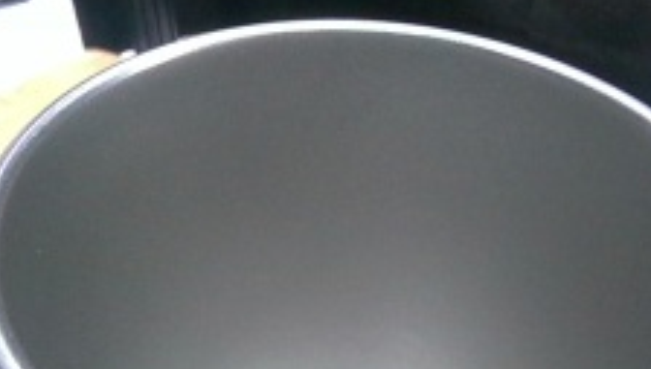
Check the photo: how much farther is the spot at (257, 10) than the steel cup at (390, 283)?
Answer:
around 1.38 m
